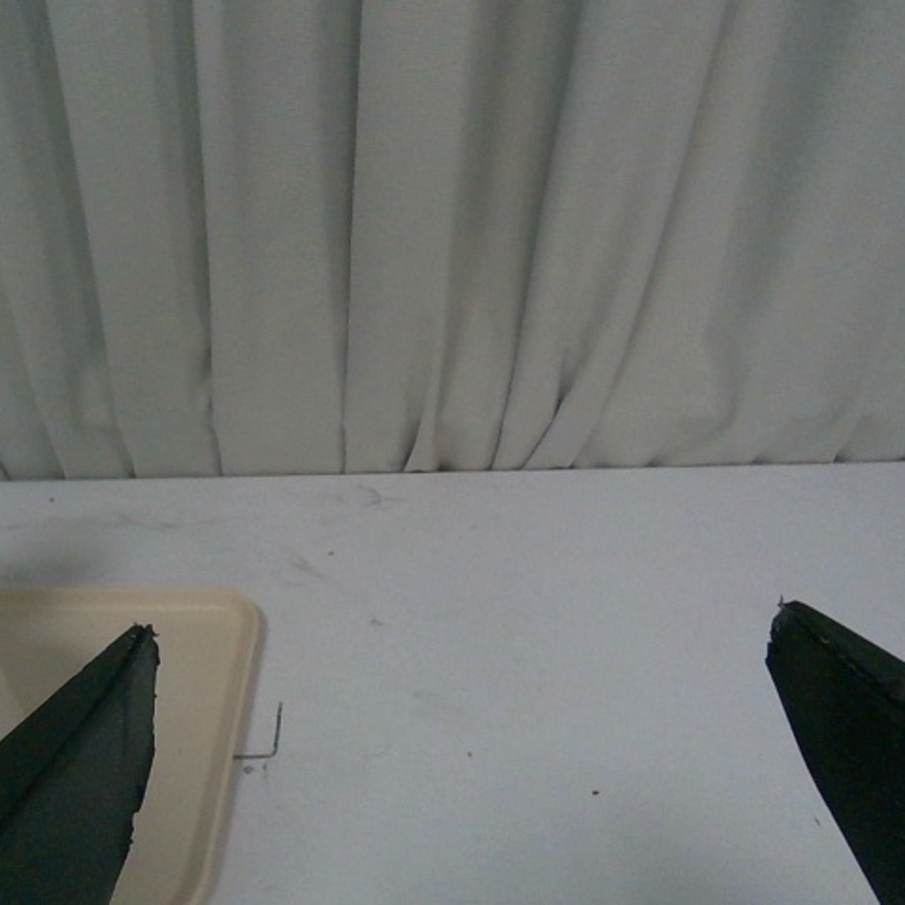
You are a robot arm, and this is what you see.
> How much approach distance remains between the fingertips and the plate at (x=210, y=755), in inches?
7.3 inches
> how much to move the arm left or right and up or down so it lines up with the plate at (x=210, y=755)
(Unit: inches)
Left by 3.7 inches, then down by 10.2 inches
